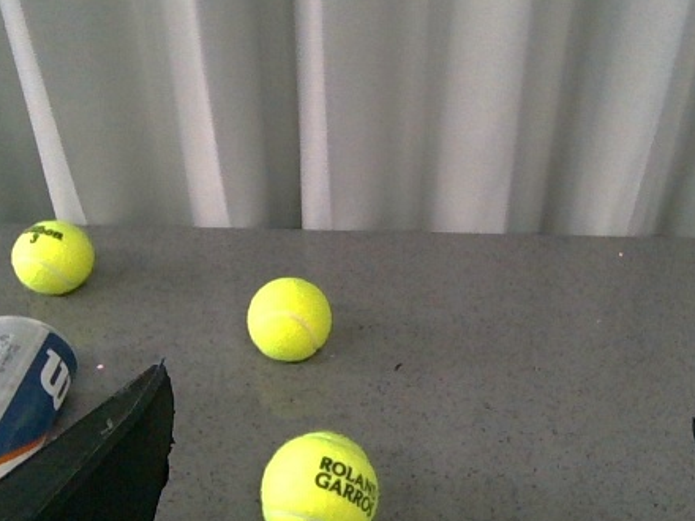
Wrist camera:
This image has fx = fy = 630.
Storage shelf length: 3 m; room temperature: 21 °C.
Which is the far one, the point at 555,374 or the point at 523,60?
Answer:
The farther one is the point at 523,60.
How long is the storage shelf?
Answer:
The storage shelf is 3 m long.
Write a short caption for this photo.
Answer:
Tennis balls on a grey speckled surface
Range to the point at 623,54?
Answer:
About 24.2 in.
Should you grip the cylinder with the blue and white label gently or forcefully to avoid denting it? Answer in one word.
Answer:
Gently
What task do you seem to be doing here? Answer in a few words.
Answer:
Possibly picking up tennis balls
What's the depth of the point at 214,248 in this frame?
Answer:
Close to 26.9 in.
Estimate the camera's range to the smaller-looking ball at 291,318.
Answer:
19.4 in or so.
